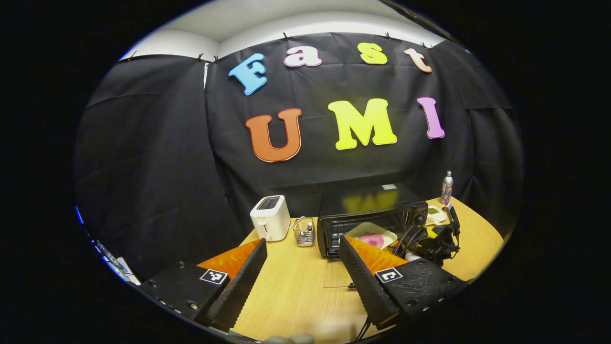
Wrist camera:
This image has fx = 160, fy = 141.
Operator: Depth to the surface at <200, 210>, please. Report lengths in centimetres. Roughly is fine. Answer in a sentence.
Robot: Relative to the camera, the surface at <200, 210> sits at a depth of 62 centimetres.
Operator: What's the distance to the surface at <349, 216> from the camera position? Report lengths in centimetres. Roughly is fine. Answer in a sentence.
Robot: The camera is separated from the surface at <349, 216> by 37 centimetres.
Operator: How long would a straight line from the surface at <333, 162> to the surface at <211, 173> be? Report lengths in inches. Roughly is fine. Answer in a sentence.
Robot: As the crow flies, the surface at <333, 162> to the surface at <211, 173> is 26 inches.
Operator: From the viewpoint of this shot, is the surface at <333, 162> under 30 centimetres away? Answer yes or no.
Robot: No
